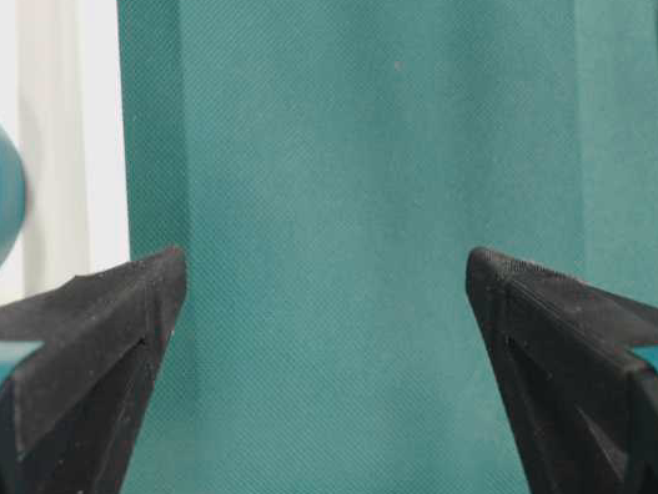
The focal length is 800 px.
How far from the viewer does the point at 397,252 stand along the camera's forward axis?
24.3 cm

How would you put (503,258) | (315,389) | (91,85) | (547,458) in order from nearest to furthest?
(547,458)
(503,258)
(91,85)
(315,389)

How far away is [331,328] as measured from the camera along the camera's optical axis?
9.46 inches

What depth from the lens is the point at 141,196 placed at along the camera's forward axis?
0.241 m

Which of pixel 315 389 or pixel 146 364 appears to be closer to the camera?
pixel 146 364

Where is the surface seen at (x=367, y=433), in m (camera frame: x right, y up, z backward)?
(0.012, -0.056, -0.238)

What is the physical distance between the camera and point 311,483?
237 mm

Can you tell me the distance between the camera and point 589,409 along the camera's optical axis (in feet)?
0.356

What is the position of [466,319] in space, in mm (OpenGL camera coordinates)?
(41, -22, -242)

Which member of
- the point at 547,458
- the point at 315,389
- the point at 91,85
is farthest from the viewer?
the point at 315,389

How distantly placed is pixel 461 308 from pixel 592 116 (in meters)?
0.073

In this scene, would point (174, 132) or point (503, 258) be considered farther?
point (174, 132)

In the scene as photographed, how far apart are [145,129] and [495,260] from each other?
0.133m

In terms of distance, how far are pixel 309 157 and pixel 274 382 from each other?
6.9 centimetres

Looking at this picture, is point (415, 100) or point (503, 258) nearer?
point (503, 258)

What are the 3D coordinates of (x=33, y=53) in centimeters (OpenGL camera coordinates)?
(-9.2, 6.0, -24.3)

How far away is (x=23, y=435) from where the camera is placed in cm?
9.4

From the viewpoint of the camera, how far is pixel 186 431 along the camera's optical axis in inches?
9.32

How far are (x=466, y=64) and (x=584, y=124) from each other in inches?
1.62

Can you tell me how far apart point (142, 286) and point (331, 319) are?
0.109m

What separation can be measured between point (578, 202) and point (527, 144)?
0.024 metres

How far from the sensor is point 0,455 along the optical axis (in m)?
0.089

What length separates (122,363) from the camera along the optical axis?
0.140 meters
